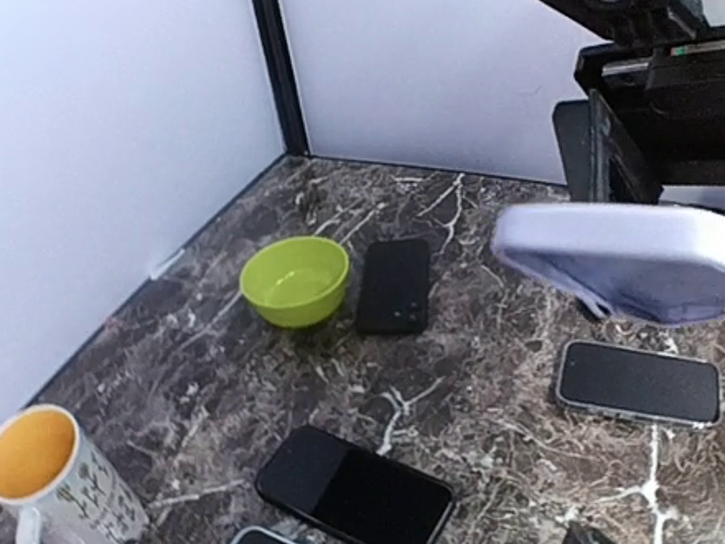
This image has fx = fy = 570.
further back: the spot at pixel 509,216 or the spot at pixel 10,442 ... The spot at pixel 10,442
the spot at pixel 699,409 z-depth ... 0.41m
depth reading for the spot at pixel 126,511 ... 0.38m
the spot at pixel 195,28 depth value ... 0.71m
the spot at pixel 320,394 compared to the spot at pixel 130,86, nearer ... The spot at pixel 320,394
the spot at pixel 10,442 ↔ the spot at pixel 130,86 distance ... 0.46m
